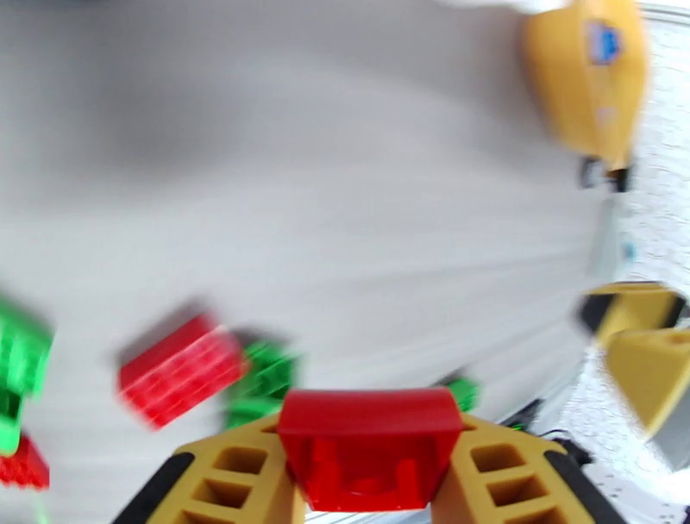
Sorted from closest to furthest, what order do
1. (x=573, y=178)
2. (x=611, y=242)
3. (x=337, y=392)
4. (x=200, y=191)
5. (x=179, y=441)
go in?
(x=337, y=392), (x=200, y=191), (x=179, y=441), (x=573, y=178), (x=611, y=242)

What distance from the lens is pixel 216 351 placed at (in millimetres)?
156

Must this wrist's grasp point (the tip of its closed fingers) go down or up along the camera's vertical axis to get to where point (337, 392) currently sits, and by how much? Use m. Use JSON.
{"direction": "up", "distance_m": 0.024}

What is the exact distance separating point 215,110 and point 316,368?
0.157 metres

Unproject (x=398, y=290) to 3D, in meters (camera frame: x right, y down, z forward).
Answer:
(0.029, 0.021, 0.234)

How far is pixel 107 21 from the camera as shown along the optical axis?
0.095 m

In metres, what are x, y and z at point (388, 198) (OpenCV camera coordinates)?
(0.019, -0.034, 0.207)

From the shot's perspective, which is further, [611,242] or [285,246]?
[611,242]

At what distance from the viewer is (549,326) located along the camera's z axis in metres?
0.422

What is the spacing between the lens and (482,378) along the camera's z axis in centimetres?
35.2

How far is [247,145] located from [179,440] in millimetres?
171

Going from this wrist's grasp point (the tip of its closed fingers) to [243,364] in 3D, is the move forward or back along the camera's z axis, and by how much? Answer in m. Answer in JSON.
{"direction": "forward", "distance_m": 0.080}

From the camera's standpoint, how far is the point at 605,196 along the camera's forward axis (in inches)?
16.90

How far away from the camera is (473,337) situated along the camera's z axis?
309 millimetres

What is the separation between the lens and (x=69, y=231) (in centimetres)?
11.6

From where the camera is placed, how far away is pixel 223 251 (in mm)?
162

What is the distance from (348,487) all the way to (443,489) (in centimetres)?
2.1

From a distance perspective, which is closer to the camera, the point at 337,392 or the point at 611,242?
the point at 337,392

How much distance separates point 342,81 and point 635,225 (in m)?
0.648

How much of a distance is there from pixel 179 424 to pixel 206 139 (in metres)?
0.155

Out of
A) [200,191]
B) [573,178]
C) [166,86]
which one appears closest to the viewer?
[166,86]

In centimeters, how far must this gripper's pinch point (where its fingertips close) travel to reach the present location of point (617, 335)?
9.5

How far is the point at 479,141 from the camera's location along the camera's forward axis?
0.776 feet

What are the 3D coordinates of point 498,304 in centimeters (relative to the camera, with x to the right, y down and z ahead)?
(13.3, 4.4, 31.7)

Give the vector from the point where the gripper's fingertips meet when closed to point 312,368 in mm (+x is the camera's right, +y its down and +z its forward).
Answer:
(-28, 20, 124)

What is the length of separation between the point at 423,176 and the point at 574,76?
0.144 meters

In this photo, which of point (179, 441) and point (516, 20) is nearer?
point (179, 441)
